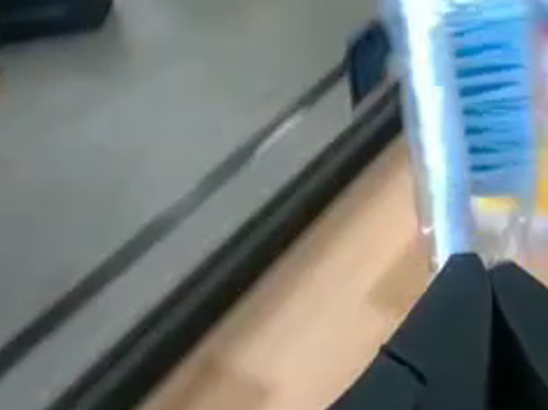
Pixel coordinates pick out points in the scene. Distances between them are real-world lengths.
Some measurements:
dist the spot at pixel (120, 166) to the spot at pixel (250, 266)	204 centimeters
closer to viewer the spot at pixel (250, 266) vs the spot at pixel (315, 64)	the spot at pixel (250, 266)
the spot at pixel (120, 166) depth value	236 centimeters
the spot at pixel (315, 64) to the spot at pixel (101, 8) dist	123 centimeters
